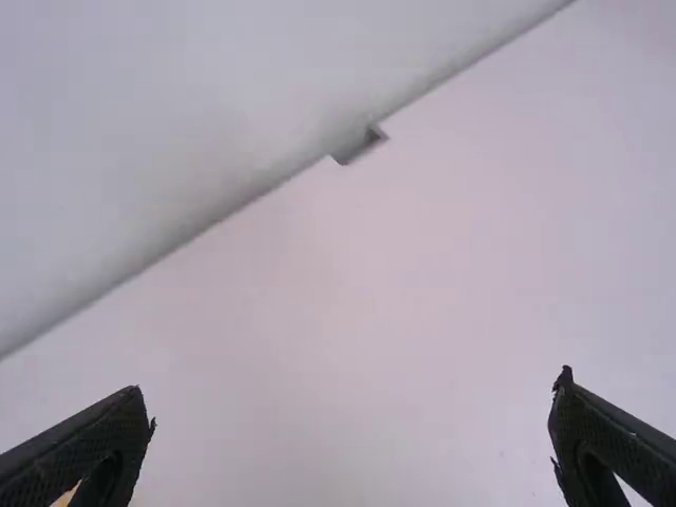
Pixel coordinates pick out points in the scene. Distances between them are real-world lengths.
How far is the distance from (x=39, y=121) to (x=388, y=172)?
12.32 inches

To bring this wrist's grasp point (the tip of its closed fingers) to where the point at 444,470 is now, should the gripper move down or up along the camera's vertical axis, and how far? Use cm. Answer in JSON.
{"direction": "down", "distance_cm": 11.2}

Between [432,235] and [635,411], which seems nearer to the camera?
[635,411]

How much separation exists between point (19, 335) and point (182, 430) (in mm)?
247

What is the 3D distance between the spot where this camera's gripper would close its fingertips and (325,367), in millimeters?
251

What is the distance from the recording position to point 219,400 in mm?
342

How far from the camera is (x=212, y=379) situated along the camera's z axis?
1.160 ft

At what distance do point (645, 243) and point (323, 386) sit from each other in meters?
0.290

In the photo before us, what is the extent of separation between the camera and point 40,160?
1.130 feet

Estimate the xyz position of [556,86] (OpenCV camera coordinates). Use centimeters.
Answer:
(23.5, -19.3, 46.1)

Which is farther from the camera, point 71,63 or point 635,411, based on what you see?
point 71,63

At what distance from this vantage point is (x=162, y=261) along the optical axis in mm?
443

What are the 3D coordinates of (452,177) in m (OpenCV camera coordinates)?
(0.107, -0.081, 0.419)

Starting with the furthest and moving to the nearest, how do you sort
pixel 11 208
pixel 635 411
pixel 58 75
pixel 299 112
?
pixel 299 112 → pixel 11 208 → pixel 58 75 → pixel 635 411

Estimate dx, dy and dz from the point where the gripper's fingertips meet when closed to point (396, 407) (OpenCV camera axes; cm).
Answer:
(3.7, 7.8, 21.5)

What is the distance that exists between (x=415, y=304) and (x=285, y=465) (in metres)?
0.161

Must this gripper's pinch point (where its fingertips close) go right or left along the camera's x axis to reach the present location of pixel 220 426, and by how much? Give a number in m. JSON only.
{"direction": "left", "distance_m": 0.103}

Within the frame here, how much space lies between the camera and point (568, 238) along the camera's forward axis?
0.355 m

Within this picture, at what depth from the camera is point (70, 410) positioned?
1.203 feet

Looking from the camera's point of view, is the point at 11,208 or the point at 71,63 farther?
the point at 11,208

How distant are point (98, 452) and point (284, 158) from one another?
431 millimetres

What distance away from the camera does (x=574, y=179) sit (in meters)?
0.388

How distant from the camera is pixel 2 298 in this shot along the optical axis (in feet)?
1.321

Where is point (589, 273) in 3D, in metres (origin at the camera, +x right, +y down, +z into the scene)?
(0.198, 0.013, 0.335)

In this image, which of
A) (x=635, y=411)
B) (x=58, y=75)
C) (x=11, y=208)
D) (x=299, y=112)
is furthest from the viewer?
(x=299, y=112)

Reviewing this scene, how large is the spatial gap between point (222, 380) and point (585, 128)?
1.407ft

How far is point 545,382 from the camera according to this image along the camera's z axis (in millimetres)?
298
